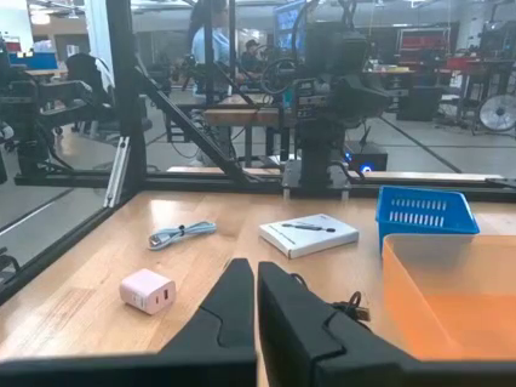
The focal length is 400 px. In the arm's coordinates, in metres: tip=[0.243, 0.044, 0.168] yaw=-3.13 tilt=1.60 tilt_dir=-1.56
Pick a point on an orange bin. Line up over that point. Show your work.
Orange bin: pixel (497, 297)
Going straight down, the gripper lands: below the picture
Gap right in the picture ≈ 0.274 m
Gap up in the picture ≈ 0.268 m
Picture right, in the arm's axes = (cos(yaw), sin(yaw)) = (cos(-3.13), sin(-3.13)) = (-1.000, -0.012)
Picture up, in the arm's axes = (-sin(yaw), cos(yaw)) = (0.012, -1.000)
Move = gap right · picture right + gap up · picture up = 0.274 · (-1.000, -0.012) + 0.268 · (0.012, -1.000) = (-0.271, -0.271) m
New position = tip + move = (0.243, 0.044) + (-0.271, -0.271) = (-0.028, -0.227) m
Length of the move = √((-0.271)² + (-0.271)²) = 0.383 m
Already lined up (within 0.02 m)? 0.383 ≥ 0.02, so no
